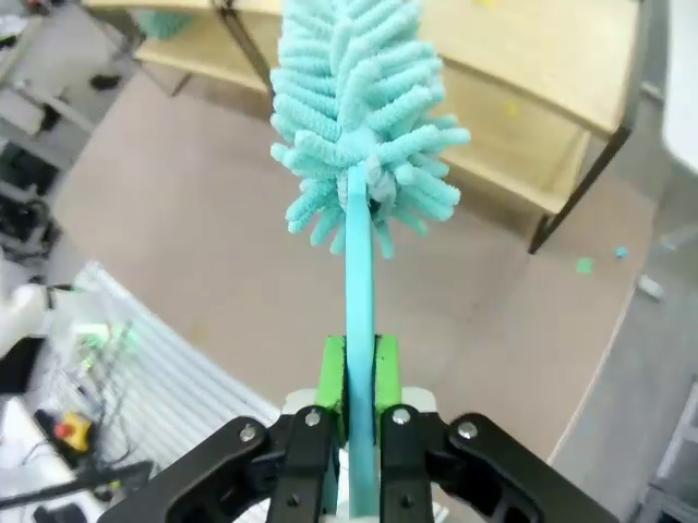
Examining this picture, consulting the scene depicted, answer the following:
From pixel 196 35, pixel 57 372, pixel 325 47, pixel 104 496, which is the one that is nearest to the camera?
pixel 325 47

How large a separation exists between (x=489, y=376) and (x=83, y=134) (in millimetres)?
2705

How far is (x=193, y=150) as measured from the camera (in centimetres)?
72.7

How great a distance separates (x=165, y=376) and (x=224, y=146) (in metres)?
0.51

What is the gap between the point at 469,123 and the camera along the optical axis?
1.473 ft

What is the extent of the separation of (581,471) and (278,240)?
136.4cm

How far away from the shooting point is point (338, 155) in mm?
158

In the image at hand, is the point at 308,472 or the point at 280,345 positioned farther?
the point at 280,345

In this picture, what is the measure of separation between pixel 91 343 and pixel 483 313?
2.809ft

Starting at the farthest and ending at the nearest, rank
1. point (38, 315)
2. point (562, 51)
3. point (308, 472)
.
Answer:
point (38, 315)
point (562, 51)
point (308, 472)

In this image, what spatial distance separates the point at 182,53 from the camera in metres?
0.59

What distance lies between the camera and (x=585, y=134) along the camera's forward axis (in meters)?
0.41

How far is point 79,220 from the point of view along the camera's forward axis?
76.7 centimetres

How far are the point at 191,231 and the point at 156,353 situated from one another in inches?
12.84

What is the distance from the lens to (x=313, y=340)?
597mm

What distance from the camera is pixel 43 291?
0.68m

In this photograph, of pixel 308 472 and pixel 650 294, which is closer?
pixel 308 472

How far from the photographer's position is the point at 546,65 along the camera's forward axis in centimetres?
25.6

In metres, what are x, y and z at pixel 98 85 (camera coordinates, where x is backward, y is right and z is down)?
(-2.101, -1.698, -1.252)

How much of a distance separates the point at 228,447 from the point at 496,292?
52.6 cm

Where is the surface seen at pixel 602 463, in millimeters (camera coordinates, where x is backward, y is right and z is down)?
(-1127, 956, 731)

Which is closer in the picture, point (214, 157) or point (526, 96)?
point (526, 96)

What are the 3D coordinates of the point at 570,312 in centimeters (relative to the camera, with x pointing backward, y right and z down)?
(-52.2, 33.4, 6.5)
